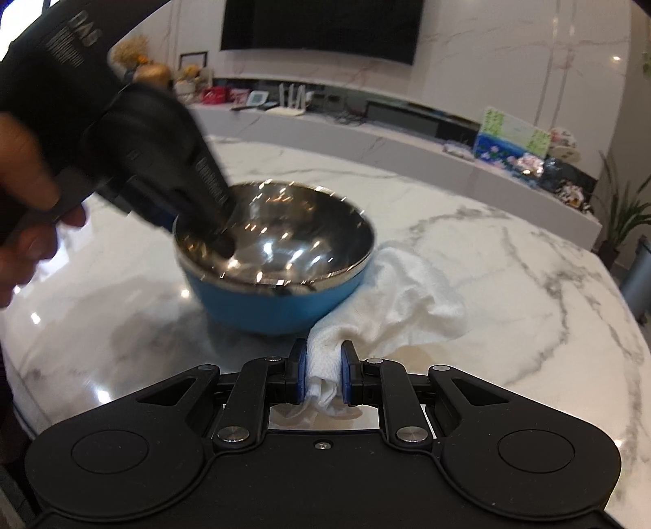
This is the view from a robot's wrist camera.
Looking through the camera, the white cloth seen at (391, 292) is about 0.158 metres away.
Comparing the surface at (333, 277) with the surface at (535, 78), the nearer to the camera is the surface at (333, 277).
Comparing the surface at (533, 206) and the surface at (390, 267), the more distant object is the surface at (533, 206).
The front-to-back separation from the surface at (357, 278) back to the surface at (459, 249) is 0.188 metres.
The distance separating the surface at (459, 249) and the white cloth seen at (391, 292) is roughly 0.227 metres.
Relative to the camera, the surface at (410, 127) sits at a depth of 1.485 metres.
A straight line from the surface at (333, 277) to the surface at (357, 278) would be 0.020 metres long.
